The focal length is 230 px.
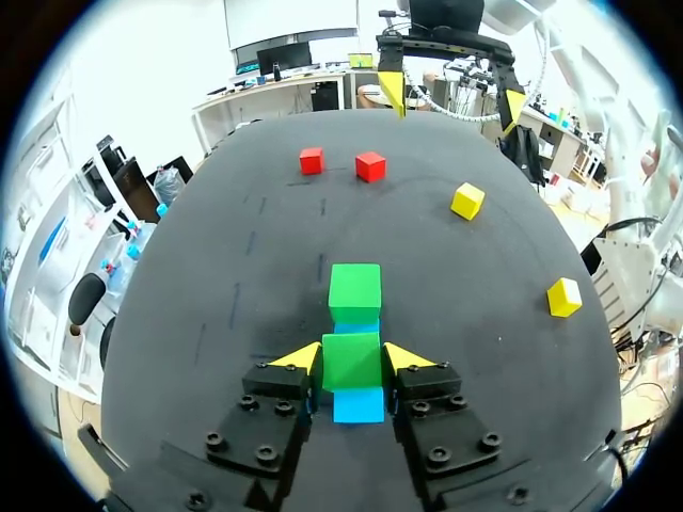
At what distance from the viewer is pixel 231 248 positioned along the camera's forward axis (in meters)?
0.24

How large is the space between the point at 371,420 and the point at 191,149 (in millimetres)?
2958

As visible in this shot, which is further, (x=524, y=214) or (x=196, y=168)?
(x=196, y=168)

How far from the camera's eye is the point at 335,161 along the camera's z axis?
340mm

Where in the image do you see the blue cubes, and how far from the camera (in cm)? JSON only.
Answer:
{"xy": [359, 404], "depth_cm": 11.7}

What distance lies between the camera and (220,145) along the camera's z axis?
45.9cm

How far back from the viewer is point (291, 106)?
239.5cm

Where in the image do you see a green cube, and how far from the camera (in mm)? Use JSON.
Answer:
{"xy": [351, 368], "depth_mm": 101}

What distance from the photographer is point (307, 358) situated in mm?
90

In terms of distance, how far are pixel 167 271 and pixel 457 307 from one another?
13.33 inches

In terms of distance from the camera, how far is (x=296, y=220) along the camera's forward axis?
25.8 centimetres

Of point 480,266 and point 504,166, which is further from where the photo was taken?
point 504,166

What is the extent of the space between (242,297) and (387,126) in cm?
45.9

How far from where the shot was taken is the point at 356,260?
22.0 centimetres

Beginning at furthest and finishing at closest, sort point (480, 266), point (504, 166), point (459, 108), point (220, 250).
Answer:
point (459, 108) > point (504, 166) > point (220, 250) > point (480, 266)

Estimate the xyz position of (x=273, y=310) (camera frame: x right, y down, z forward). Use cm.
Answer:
(-7.0, 4.5, 18.9)

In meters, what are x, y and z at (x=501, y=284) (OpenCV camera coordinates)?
(0.154, 0.024, 0.194)

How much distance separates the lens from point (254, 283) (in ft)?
0.68

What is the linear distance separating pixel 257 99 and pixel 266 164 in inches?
117.55
